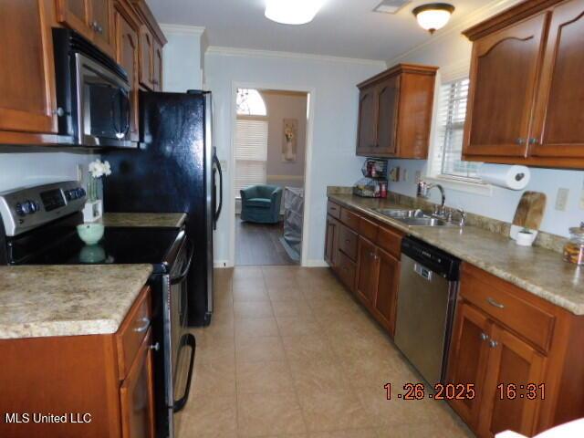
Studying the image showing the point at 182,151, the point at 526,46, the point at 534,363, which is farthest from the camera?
the point at 182,151

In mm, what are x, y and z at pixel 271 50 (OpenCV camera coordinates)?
(-219, -1794, 4082)

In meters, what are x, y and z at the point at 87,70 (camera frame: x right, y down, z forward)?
(-0.74, -0.54, 1.39)

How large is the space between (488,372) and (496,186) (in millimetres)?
1343

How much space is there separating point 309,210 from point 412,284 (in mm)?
2268

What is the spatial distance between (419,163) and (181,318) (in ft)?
8.50

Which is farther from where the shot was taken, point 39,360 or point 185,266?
point 185,266

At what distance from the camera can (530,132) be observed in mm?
1884

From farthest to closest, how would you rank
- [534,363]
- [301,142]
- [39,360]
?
1. [301,142]
2. [534,363]
3. [39,360]

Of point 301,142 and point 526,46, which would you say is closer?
point 526,46

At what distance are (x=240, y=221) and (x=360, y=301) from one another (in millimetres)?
4289

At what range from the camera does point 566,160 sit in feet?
5.60

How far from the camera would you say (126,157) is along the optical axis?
2729 mm

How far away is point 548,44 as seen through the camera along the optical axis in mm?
1786

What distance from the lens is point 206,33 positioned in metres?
3.56

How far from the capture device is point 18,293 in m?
1.18

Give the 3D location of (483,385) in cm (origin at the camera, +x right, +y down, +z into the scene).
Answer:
(89, 77, 178)

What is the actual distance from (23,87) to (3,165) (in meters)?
0.64

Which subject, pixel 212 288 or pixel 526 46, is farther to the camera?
pixel 212 288

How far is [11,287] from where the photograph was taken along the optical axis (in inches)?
48.1

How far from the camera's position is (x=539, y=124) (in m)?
1.83

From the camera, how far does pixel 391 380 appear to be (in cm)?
238

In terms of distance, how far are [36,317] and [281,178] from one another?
7.20 m
